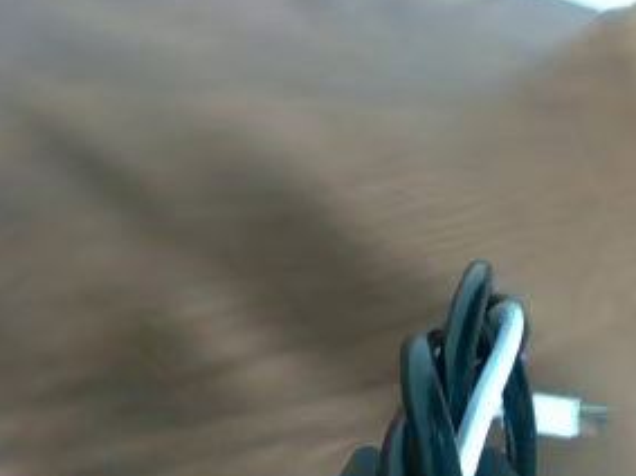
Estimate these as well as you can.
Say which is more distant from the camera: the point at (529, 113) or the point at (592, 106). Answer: the point at (592, 106)
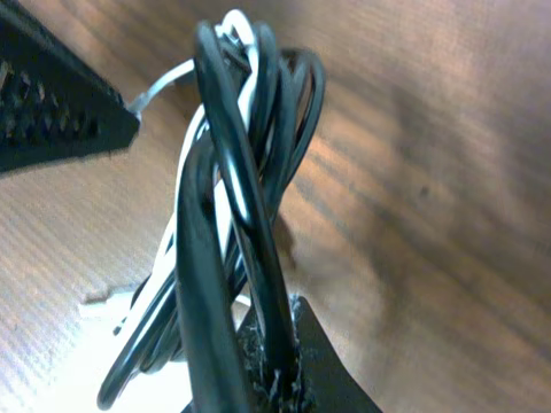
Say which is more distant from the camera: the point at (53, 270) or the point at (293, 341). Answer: the point at (53, 270)
